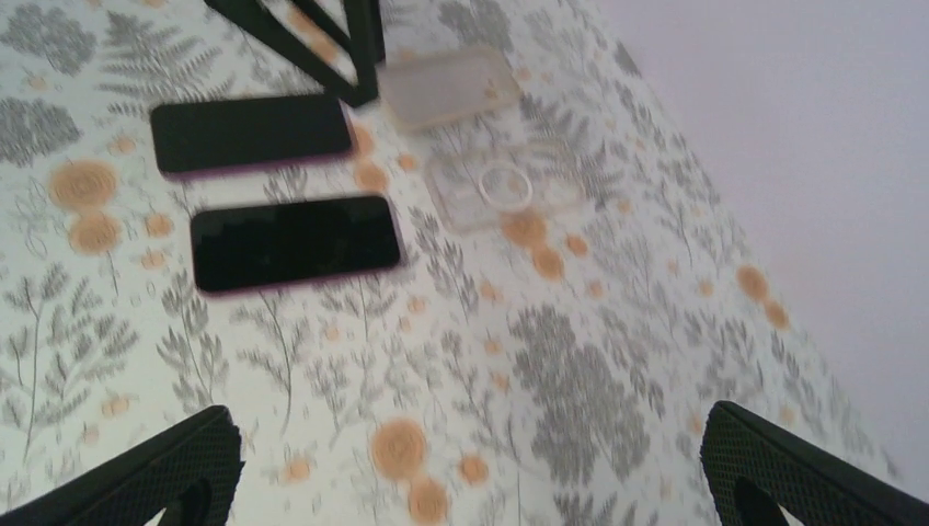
### What is the length of the phone at column 243, row 134 at its widest or tallest, whichever is longer, in inches? Roughly is fine.
6 in

